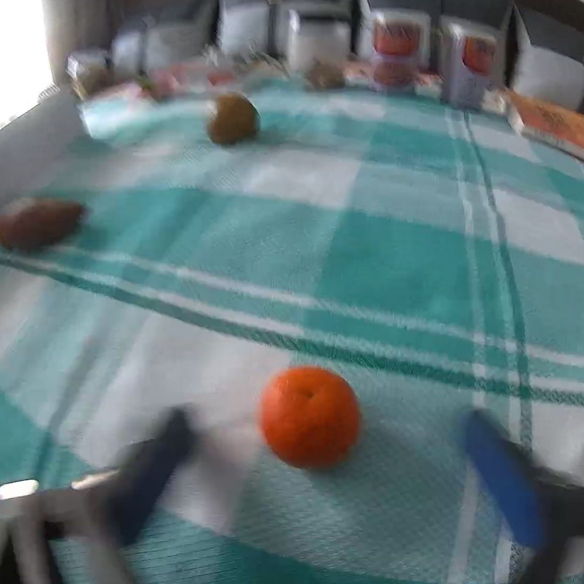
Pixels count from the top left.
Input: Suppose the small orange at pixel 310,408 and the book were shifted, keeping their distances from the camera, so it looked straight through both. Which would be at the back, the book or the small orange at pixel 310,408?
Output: the book
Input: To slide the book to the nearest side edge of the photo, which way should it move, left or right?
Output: right
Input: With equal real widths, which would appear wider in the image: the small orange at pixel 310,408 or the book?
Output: the small orange
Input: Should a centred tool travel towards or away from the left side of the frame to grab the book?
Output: away from
